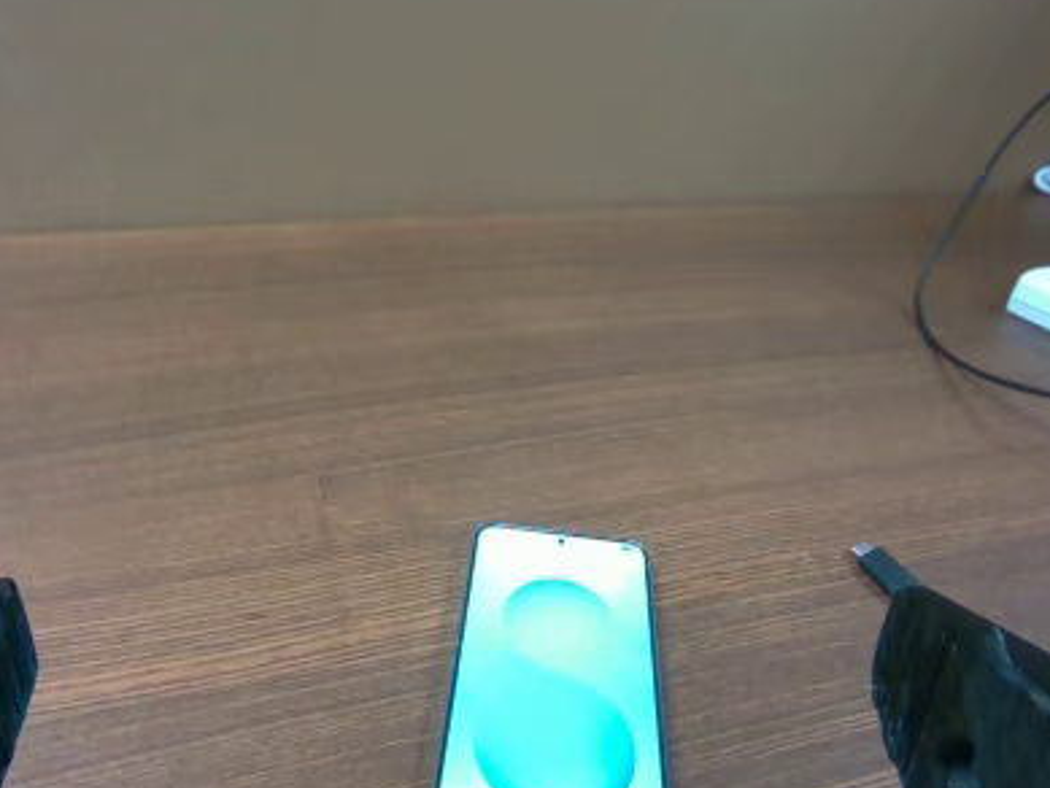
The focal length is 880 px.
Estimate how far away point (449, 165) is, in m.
0.641
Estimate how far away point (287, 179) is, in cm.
61.2
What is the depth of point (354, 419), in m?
0.419
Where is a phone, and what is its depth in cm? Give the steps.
Location: (554, 732)
Opposite edges: (457, 663), (657, 663)
Span in the image = 657 − 457 = 200 px
Actual span ≈ 6.8 cm
Distance from the camera = focal length × actual span / span in the image = 880 × 6.8 / 200 = 29.9 cm
